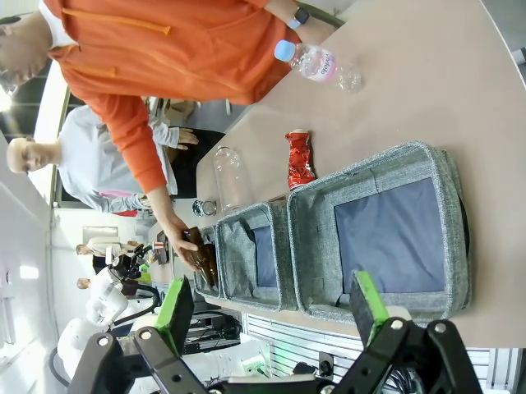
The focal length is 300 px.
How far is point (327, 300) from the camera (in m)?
0.511
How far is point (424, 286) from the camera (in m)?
0.365
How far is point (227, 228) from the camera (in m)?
0.813
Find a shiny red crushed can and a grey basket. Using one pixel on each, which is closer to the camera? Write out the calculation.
Shiny red crushed can: pixel (300, 156), depth ≈ 59.6 cm
Grey basket: pixel (409, 163), depth ≈ 38.7 cm
Compare the depths: 38.7 < 59.6
Closer: grey basket
